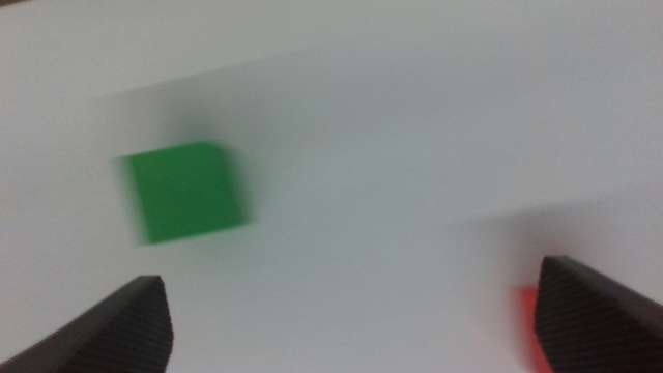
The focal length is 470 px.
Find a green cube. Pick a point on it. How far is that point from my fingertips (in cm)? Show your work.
Where the fingertips would meet: at (346, 309), depth ≈ 11.9 cm
Green cube: at (184, 180), depth ≈ 25.0 cm
Forward = object depth - fingertip depth = 25.0 - 11.9 = 13.1 cm
Right of the fingertips ≈ -8.2 cm
Down from the fingertips ≈ -3.4 cm
Straight-line distance = √(forward² + right² + down²) = √(13.1² + (-8.2)² + (-3.4)²) = 15.8 cm
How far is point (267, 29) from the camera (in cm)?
30.3
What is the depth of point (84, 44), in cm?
30.5
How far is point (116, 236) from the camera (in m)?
0.30
